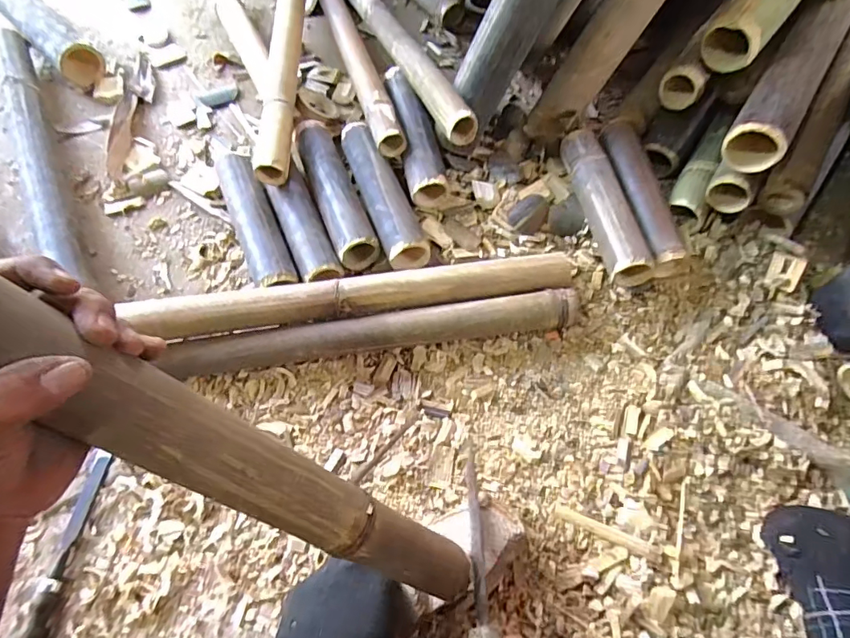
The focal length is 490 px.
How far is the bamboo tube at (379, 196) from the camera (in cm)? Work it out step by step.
Opposite edges: (349, 123), (415, 268)
Real size ~ 23.2 cm
Apparent size = sqrt((415 - 349)**2 + (268 - 123)**2) = 159 px
Depth = focal length * real size / apparent size = 490 * 23.2 / 159 = 71.5 cm
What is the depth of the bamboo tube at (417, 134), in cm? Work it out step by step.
Opposite edges: (397, 66), (427, 206)
Real size ~ 22.8 cm
Apparent size = sqrt((427 - 397)**2 + (206 - 66)**2) = 143 px
Depth = focal length * real size / apparent size = 490 * 22.8 / 143 = 78.1 cm
